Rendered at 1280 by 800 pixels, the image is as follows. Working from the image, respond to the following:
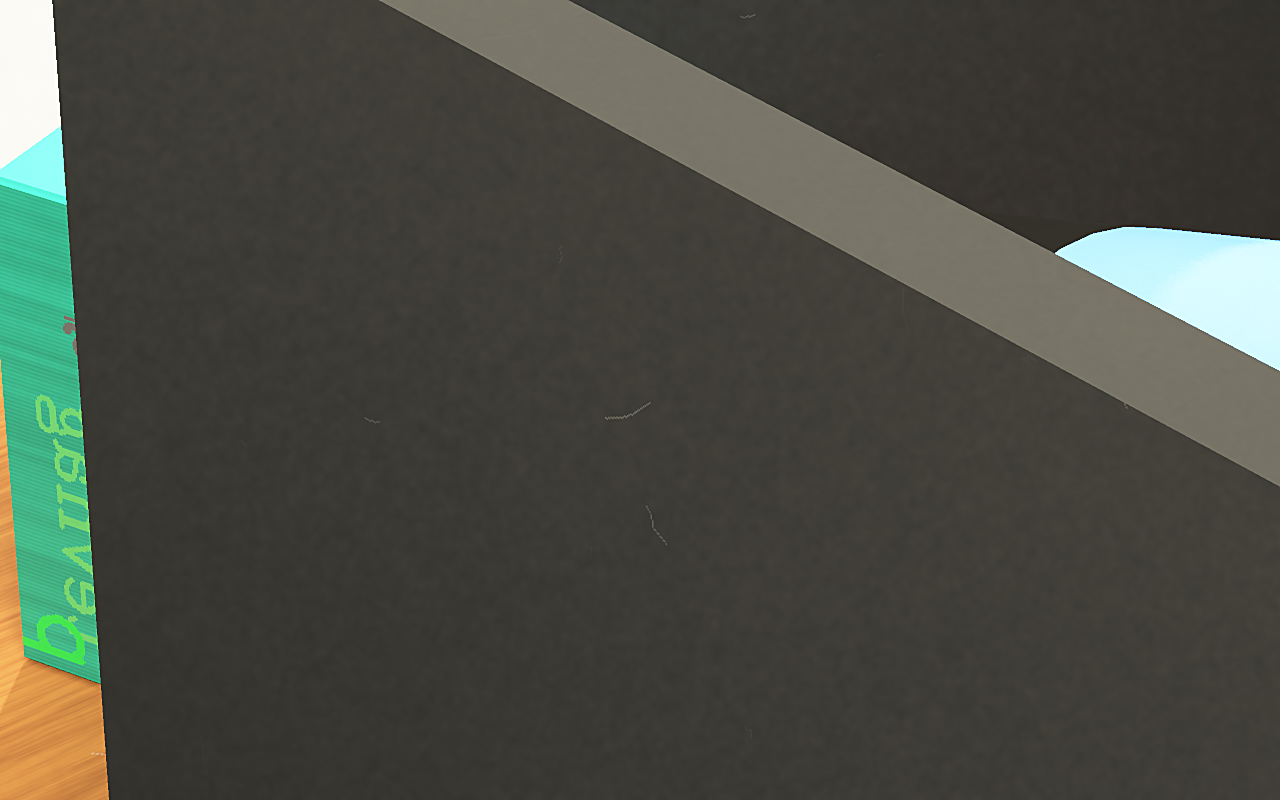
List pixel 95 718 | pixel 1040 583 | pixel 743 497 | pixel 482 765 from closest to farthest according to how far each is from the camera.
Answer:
pixel 1040 583, pixel 743 497, pixel 482 765, pixel 95 718

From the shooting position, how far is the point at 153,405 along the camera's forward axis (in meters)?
0.539

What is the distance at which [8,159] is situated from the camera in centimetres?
119.8

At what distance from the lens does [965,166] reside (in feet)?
2.034

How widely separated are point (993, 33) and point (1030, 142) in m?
0.020

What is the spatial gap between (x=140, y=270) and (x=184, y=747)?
0.199ft

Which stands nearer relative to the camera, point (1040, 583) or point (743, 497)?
point (1040, 583)

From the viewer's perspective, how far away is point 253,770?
1.811 feet

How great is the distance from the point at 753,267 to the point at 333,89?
6.0 centimetres

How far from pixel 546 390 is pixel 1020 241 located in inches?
2.38

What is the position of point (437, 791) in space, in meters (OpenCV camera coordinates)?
(-0.021, 0.041, 0.524)

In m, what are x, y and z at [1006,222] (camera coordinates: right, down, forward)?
(0.041, -0.020, 0.567)

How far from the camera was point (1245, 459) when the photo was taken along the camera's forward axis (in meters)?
0.411

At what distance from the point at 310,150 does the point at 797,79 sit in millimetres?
107

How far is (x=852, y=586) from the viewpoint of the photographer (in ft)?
1.498

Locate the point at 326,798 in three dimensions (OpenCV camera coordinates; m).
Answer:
(-0.034, 0.043, 0.542)

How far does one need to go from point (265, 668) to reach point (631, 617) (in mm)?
69

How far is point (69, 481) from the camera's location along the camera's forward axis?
2.440 feet

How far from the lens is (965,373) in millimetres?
433

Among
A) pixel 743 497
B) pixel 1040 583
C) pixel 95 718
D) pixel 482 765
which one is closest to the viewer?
pixel 1040 583

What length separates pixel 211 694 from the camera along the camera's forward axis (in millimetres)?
553

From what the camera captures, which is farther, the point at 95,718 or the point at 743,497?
the point at 95,718

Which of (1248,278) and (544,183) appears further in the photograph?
(1248,278)
